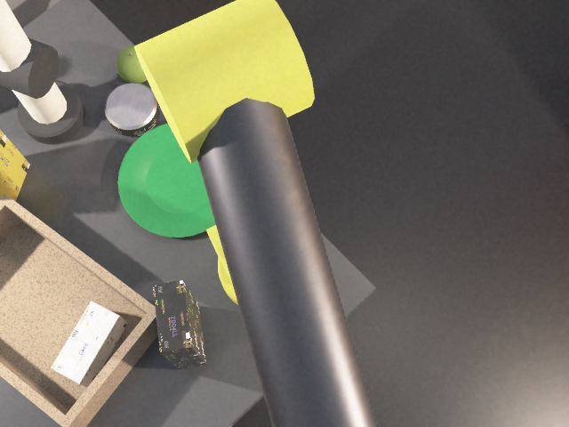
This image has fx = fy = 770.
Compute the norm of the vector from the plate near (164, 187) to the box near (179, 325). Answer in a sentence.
The real-world distance between the plate near (164, 187) and the box near (179, 325) is approximately 0.300 meters.
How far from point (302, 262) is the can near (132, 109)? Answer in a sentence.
The distance separating the can near (132, 109) and point (302, 262) is roughly 0.709 meters.
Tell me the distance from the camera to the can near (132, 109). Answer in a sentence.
The camera sees the can near (132, 109) at a depth of 1.224 meters.
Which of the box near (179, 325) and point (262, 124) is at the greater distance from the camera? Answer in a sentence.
Of the two, the box near (179, 325) and point (262, 124), the farther is the box near (179, 325).
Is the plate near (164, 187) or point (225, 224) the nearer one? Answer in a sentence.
Of the two, the plate near (164, 187) and point (225, 224), the one nearest the camera is point (225, 224).
